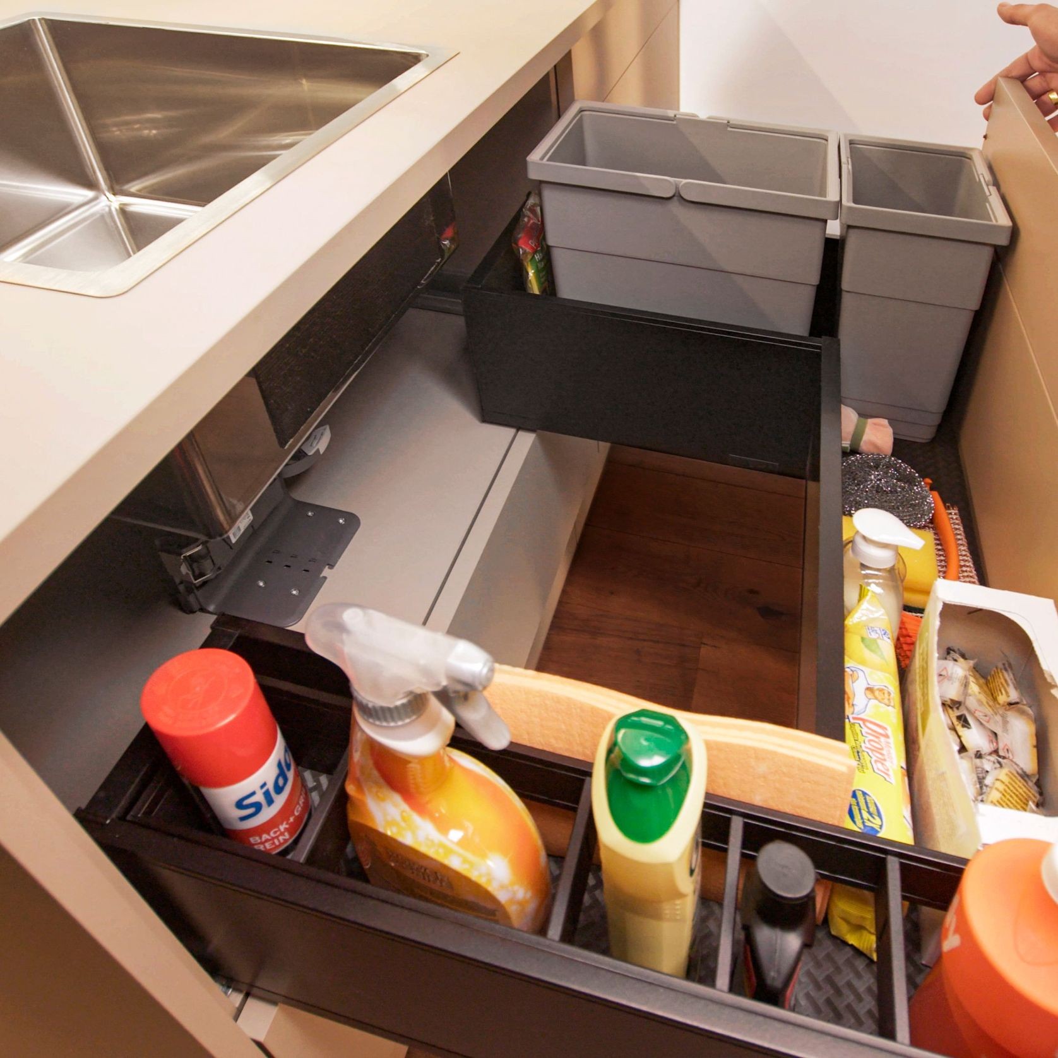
(1) Which lies at a shorter distance from the camera: the gray waste bin at (x=687, y=214) or the yellow plastic bag at (x=872, y=757)?
Solution: yellow plastic bag
